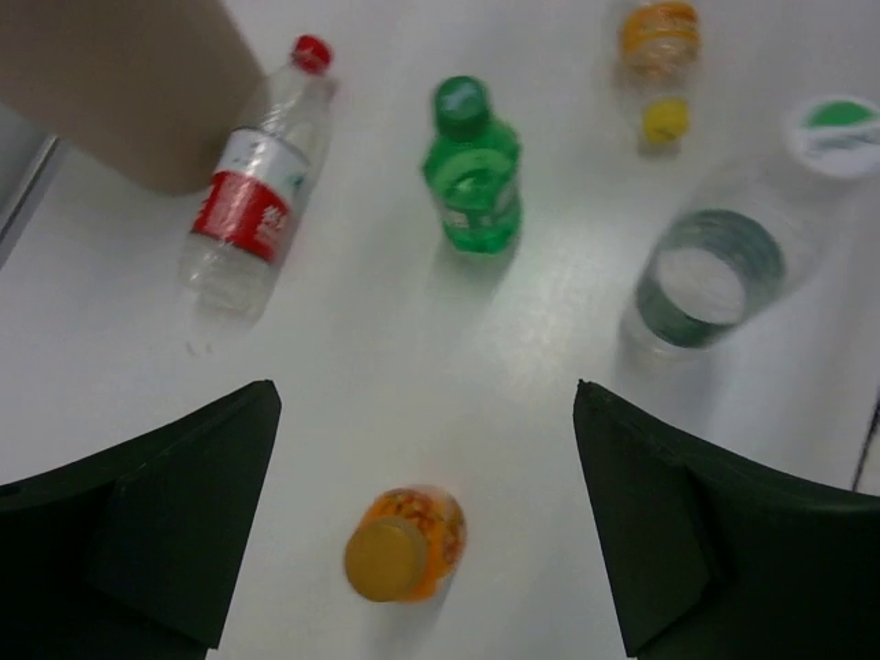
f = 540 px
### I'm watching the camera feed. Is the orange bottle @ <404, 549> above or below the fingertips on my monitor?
Below

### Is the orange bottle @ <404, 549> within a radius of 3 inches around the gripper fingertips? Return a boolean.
False

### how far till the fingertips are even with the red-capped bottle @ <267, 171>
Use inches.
10.6 inches

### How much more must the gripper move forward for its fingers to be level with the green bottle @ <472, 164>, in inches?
7.3 inches

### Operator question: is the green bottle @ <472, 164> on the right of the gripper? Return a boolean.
True

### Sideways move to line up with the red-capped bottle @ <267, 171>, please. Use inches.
Left: 4.9 inches

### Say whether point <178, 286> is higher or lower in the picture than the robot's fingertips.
Higher

